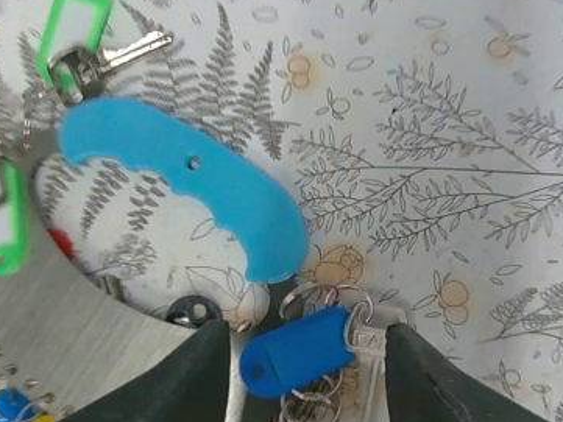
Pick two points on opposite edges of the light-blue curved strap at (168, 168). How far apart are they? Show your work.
Actual size ≈ 11.4 cm
Opposite edges: (74, 107), (304, 257)
Size in pixels = √((304 − 74)² + (257 − 107)²) = 275 px
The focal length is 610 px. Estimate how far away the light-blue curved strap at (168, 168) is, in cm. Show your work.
Depth = focal length × actual size / size in pixels = 610 × 11.4 / 275 = 25.3 cm
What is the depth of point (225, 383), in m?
0.145
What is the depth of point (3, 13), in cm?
26.4
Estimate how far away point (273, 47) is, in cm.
24.7
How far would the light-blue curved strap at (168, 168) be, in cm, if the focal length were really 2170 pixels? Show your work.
Depth = focal length × actual size / size in pixels = 2170 × 11.4 / 275 = 90.0 cm
